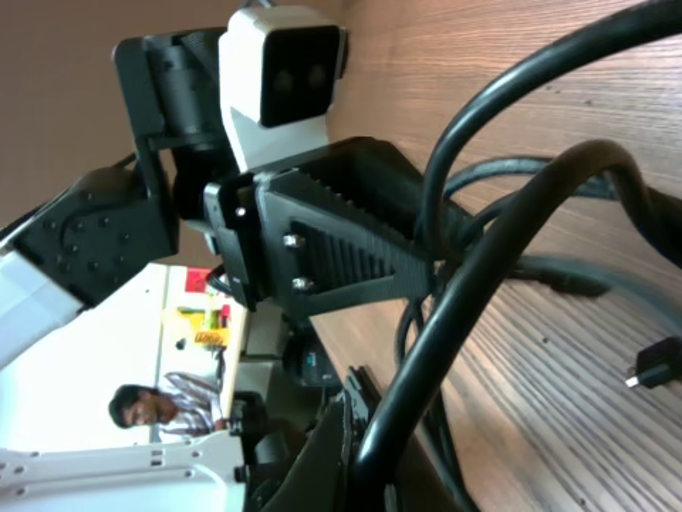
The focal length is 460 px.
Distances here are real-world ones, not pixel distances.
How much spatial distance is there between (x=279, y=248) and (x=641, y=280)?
19.7 centimetres

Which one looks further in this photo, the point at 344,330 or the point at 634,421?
the point at 344,330

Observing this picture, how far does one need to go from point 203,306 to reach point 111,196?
210.0 centimetres

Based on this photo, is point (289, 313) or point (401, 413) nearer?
point (401, 413)

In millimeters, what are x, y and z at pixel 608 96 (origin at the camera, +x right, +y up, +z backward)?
(166, 99, -274)

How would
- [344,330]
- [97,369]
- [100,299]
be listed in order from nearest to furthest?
[100,299] → [344,330] → [97,369]

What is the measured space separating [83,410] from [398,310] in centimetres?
235.5

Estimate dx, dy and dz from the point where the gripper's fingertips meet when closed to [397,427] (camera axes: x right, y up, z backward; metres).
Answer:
(0.003, 0.009, 0.026)

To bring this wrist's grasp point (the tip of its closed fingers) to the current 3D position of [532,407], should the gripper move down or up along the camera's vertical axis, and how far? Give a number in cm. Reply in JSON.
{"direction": "down", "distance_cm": 6.9}

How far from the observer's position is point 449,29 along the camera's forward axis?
1.509ft

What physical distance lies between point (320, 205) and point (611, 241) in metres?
0.187

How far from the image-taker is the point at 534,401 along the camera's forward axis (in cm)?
30.7

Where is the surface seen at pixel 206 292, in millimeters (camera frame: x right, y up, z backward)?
(-643, -175, -2258)

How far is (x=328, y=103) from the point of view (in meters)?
0.215

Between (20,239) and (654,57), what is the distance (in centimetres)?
36.4

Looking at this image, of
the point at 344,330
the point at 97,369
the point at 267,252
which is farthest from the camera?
the point at 97,369

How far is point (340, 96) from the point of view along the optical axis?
761 millimetres

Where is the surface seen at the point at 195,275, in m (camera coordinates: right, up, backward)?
(-0.693, -0.092, -2.242)

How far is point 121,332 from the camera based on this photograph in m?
2.292

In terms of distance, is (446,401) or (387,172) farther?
(446,401)

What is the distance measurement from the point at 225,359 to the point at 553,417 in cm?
206.1

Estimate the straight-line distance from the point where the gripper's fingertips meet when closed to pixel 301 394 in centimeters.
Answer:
241.6

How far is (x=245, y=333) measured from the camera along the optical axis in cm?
219.8

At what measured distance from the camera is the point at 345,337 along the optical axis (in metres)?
0.636

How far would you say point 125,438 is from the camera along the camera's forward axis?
2399 millimetres

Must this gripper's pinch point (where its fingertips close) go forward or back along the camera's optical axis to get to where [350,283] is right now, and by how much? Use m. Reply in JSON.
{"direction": "forward", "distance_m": 0.092}

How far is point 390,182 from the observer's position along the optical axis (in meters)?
0.214
